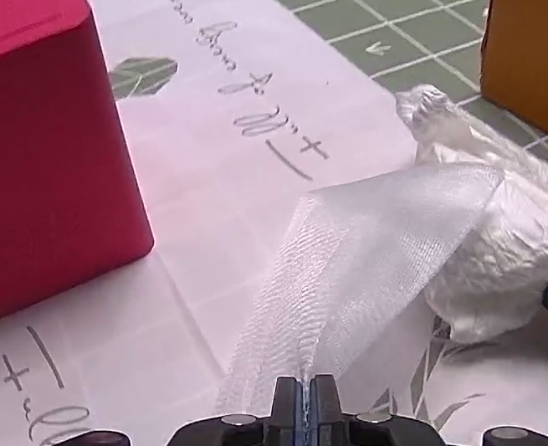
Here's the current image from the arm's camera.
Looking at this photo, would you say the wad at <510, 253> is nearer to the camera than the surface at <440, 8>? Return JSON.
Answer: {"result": true}
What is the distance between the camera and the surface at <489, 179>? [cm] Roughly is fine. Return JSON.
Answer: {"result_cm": 19}
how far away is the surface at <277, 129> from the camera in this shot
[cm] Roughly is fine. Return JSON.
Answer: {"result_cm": 33}
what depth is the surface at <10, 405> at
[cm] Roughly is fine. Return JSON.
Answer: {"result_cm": 23}
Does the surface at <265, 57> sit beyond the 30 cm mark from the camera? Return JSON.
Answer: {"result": true}
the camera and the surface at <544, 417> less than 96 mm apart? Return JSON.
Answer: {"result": false}
